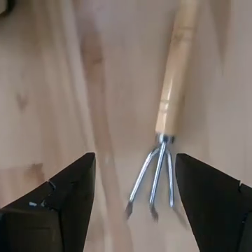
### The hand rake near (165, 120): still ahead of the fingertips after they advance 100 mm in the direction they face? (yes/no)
No

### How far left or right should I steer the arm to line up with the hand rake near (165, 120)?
Roughly 28 mm right for the hand rake near (165, 120).

